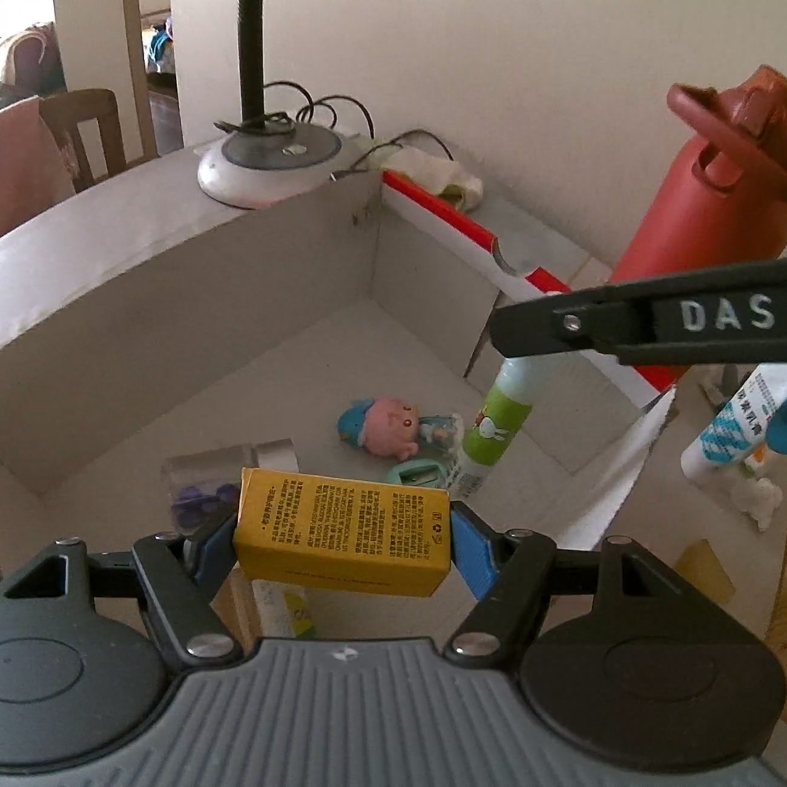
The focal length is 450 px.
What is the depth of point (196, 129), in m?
0.847
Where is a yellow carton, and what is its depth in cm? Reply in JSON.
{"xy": [349, 533], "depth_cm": 12.7}
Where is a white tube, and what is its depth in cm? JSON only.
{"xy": [731, 430], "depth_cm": 22.2}
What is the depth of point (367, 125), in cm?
53.9
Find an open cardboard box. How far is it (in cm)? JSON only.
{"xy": [167, 291], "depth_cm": 20.9}
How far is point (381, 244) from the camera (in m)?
0.288
